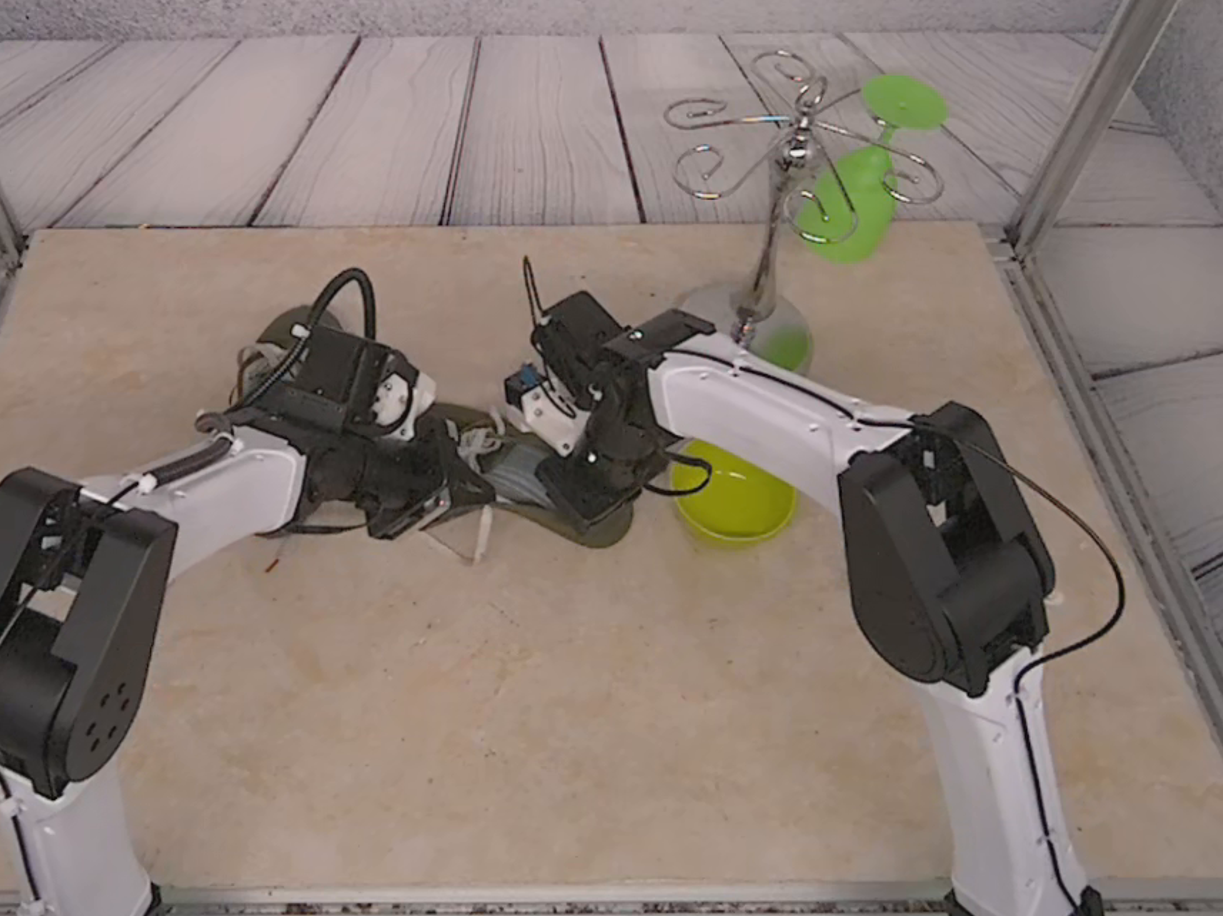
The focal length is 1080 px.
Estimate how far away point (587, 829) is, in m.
0.828
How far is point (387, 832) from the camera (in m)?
0.828
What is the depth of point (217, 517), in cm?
61.5
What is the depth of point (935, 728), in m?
0.619
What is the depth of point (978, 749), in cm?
59.4
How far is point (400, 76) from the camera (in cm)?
111.0
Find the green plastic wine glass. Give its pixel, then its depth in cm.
(836, 223), 103.4 cm
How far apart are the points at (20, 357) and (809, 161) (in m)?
0.821
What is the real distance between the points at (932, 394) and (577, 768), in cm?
53.0
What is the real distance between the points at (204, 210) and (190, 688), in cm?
57.0
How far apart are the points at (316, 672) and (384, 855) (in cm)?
15.6
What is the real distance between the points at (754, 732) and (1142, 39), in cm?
75.5
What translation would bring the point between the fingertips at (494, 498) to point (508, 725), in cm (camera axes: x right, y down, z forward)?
1.0, 17.8, -4.4
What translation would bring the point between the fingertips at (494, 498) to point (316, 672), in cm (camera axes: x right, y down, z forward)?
-15.1, 14.4, -1.5
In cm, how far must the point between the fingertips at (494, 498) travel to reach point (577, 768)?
22.3
